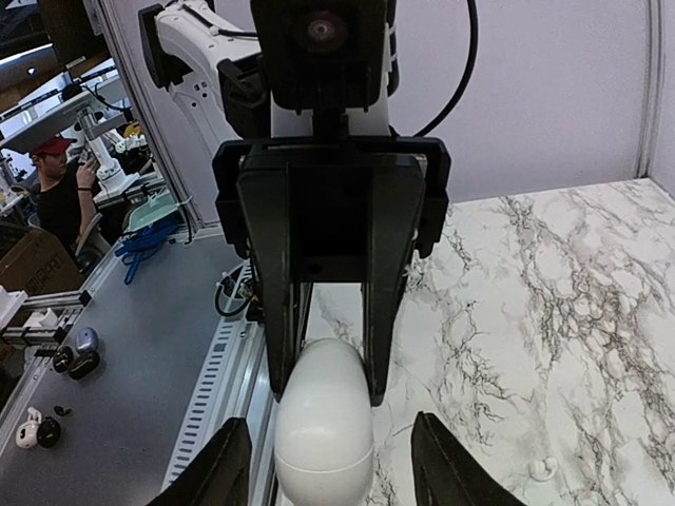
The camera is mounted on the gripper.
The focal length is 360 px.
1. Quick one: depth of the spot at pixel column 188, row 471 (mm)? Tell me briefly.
The range from the camera to the spot at pixel column 188, row 471 is 65mm.
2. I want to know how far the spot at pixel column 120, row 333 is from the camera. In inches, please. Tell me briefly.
The spot at pixel column 120, row 333 lies at roughly 22.0in from the camera.
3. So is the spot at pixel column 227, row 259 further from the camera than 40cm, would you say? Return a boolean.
true
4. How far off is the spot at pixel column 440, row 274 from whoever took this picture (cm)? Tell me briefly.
The spot at pixel column 440, row 274 lies at roughly 49.9cm from the camera.
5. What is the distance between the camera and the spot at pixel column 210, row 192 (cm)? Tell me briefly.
The camera sees the spot at pixel column 210, row 192 at a depth of 74.3cm.
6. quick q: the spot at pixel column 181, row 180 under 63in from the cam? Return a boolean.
true
